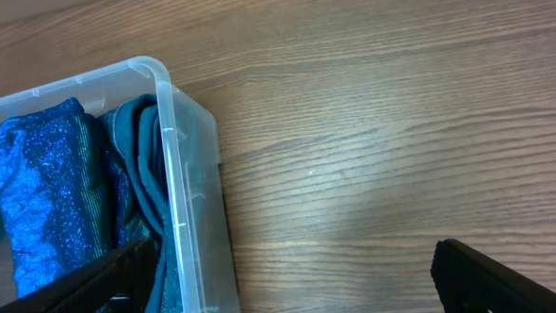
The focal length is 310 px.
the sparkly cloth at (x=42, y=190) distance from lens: 0.27 metres
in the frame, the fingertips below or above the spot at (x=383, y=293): above
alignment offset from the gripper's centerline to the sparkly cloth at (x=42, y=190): left 0.23 metres and down 0.08 metres
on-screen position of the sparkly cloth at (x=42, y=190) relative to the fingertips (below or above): above
